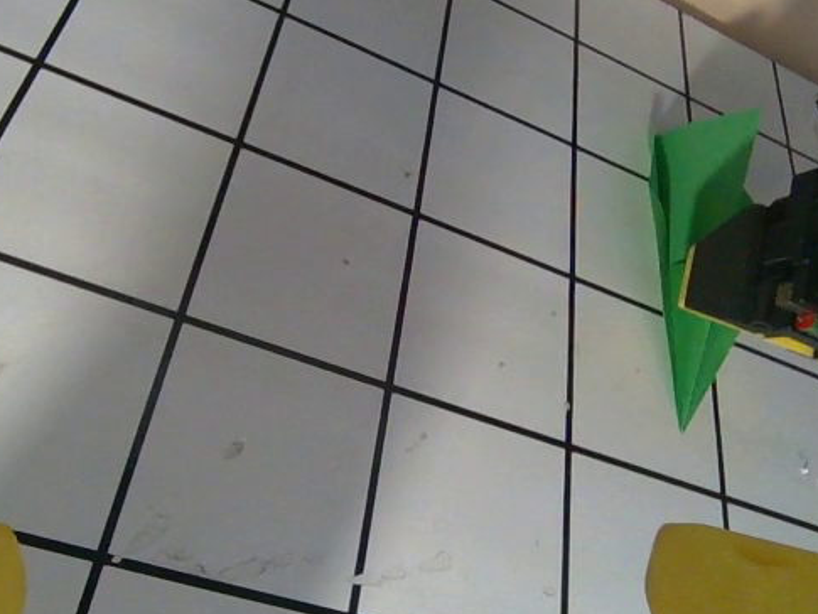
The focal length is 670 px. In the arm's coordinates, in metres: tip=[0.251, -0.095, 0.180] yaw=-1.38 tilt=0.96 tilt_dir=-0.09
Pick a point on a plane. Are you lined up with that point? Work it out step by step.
Plane: at (709, 172)
Going straight down, the gripper lands at: (150, 601)
Gap right in the image ≈ 0.303 m
Gap up in the image ≈ 0.246 m
Image right, in the arm's axes = (cos(yaw), sin(yaw)) = (cos(-1.38), sin(-1.38)) = (0.190, -0.982)
Image up, in the arm's axes = (-sin(yaw), cos(yaw)) = (0.982, 0.190)
Move = gap right · image right + gap up · image up = 0.303 · (0.190, -0.982) + 0.246 · (0.982, 0.190) = (0.299, -0.251) m
Goal = tip + move = (0.251, -0.095) + (0.299, -0.251) = (0.550, -0.346) m
Length of the move = √(0.299² + (-0.251)²) = 0.390 m
Lined up (within 0.02 m)? 0.390 ≥ 0.02, so no
